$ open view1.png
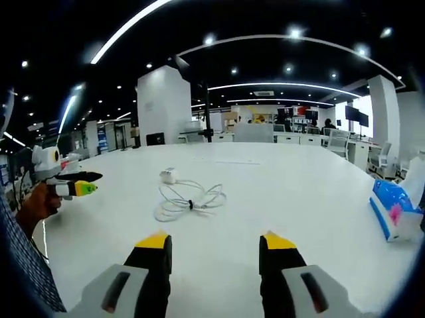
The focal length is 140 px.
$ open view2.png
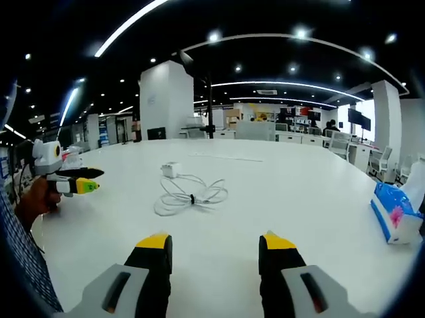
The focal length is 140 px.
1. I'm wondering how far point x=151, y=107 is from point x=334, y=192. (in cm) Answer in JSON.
{"estimate_cm": 335}
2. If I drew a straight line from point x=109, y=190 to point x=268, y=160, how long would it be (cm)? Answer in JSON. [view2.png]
{"estimate_cm": 51}
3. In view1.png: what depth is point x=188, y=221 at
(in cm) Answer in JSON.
{"estimate_cm": 20}
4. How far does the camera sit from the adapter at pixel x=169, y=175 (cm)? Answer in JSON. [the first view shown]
{"estimate_cm": 34}
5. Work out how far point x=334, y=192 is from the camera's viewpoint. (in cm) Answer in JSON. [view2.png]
{"estimate_cm": 22}
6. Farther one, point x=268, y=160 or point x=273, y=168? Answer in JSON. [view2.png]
{"estimate": "point x=268, y=160"}
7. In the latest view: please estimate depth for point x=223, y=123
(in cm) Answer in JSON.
{"estimate_cm": 252}
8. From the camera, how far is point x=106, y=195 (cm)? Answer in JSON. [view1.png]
{"estimate_cm": 29}
